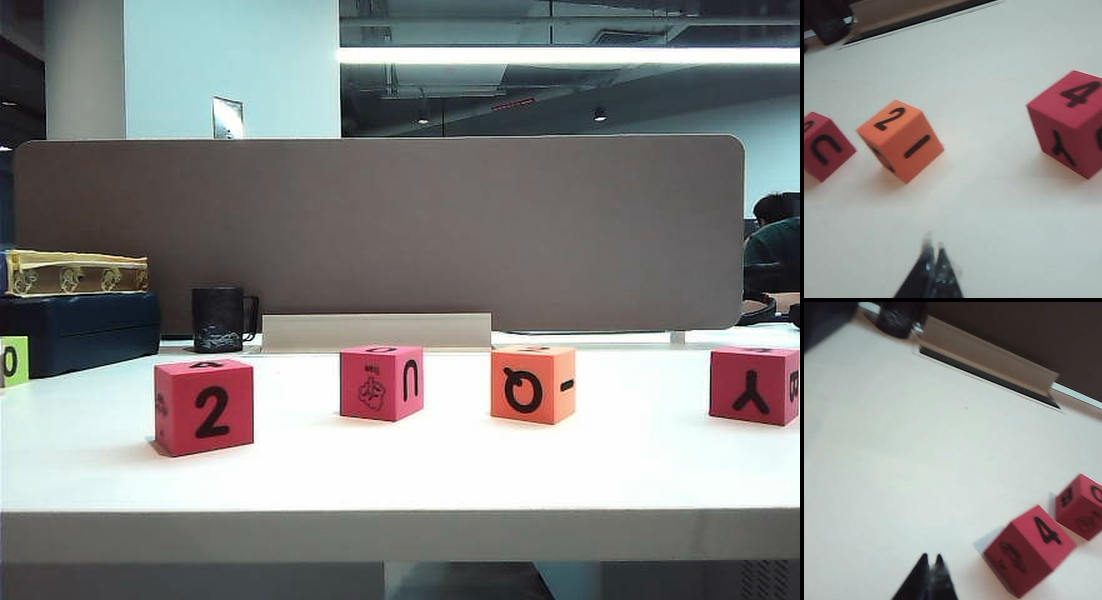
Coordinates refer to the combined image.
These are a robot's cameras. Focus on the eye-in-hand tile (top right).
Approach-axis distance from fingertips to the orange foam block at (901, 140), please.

~7.3 in

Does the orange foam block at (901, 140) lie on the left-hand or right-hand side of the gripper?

left

